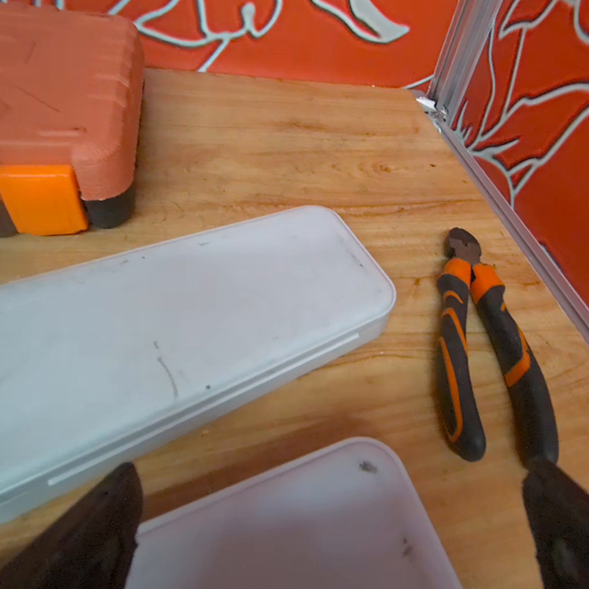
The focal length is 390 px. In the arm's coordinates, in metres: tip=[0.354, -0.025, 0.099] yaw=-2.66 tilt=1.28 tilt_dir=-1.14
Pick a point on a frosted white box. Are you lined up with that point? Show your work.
Frosted white box: pixel (303, 536)
Spot straight below the gripper: (312, 548)
Error right in the picture ≈ -0.003 m
Error up in the picture ≈ 0.003 m
Picture right, in the arm's axes = (cos(yaw), sin(yaw)) = (cos(-2.66), sin(-2.66)) = (-0.886, -0.463)
Picture up, in the arm's axes = (-sin(yaw), cos(yaw)) = (0.463, -0.886)
Move = error right * picture right + error up * picture up = -0.003 * (-0.886, -0.463) + 0.003 * (0.463, -0.886) = (0.004, -0.001) m
New position = tip + move = (0.354, -0.025) + (0.004, -0.001) = (0.358, -0.026) m
Length of the move = sqrt(0.004^2 + (-0.001)^2) = 0.004 m
Lined up (within 0.02 m)? 0.004 < 0.02, so yes
